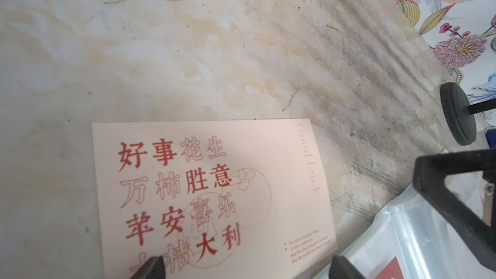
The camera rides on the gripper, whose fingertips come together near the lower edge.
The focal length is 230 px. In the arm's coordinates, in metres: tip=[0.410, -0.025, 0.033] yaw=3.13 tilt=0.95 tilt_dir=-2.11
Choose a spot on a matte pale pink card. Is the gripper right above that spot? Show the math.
Matte pale pink card: pixel (214, 204)
Going straight down, the gripper lands at: (219, 262)
Offset right in the image ≈ -0.004 m
Offset up in the image ≈ 0.027 m
Image right, in the arm's axes = (cos(yaw), sin(yaw)) = (cos(3.13), sin(3.13)) = (-1.000, 0.012)
Image up, in the arm's axes = (-sin(yaw), cos(yaw)) = (-0.012, -1.000)
Move = offset right × image right + offset up × image up = -0.004 × (-1.000, 0.012) + 0.027 × (-0.012, -1.000) = (0.004, -0.027) m
New position = tip + move = (0.410, -0.025) + (0.004, -0.027) = (0.414, -0.052) m
Length of the move = √(0.004² + (-0.027)²) = 0.027 m
Lined up (within 0.02 m)? 0.027 ≥ 0.02, so no
